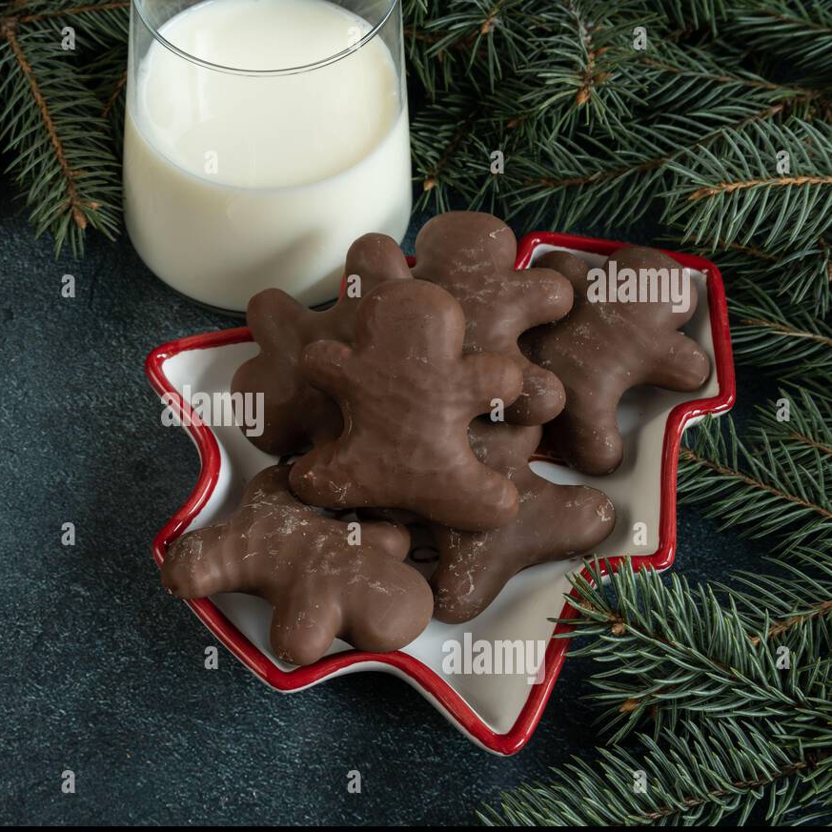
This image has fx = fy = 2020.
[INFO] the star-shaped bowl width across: 15.4 centimeters.
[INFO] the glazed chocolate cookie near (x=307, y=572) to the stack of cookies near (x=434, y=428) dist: 5.4 centimeters.
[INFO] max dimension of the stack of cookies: 17.0 centimeters.
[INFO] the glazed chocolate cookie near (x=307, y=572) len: 7.2 centimeters.
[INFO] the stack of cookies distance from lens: 56.5 centimeters.
